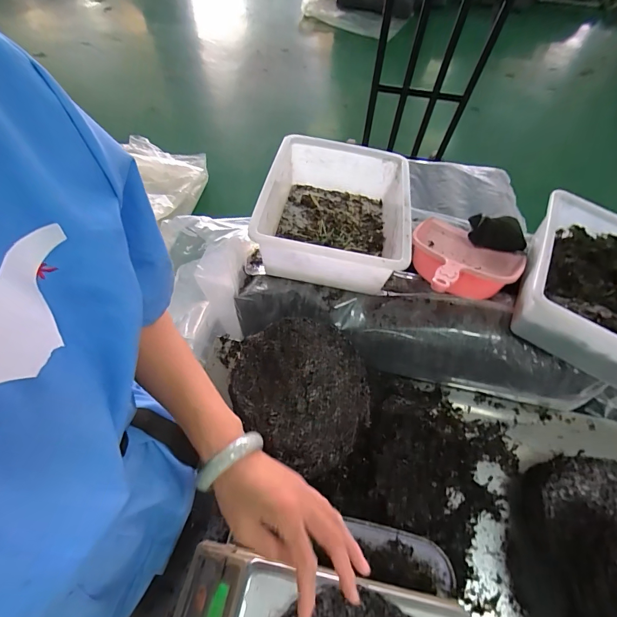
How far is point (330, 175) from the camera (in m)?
0.69
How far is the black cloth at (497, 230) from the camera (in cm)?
77.3
